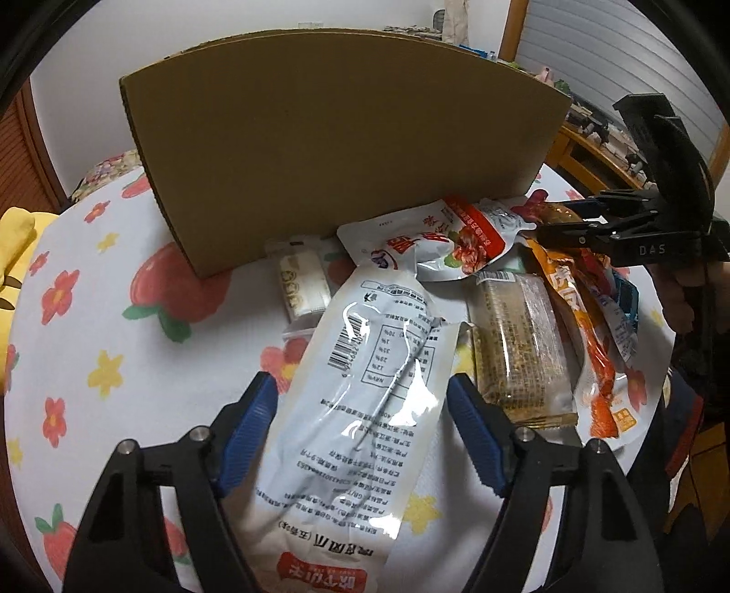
Distance of the spot at pixel (515, 239) from the lens?
(1) 109 mm (2) 175 mm

(2)

Distance of the spot at pixel (343, 148) from the lens?
(1) 216 mm (2) 119 mm (3) 391 mm

(2)

Distance of the spot at pixel (282, 278) from the lens?
(1) 77 mm (2) 43 mm (3) 246 mm (4) 137 mm

(4)

Distance of the spot at pixel (136, 237) from the lens?
(1) 162 mm (2) 107 mm (3) 245 mm

(1)

Distance of the spot at pixel (290, 471) from the lens?
(1) 47 mm (2) 85 mm (3) 154 mm

(2)

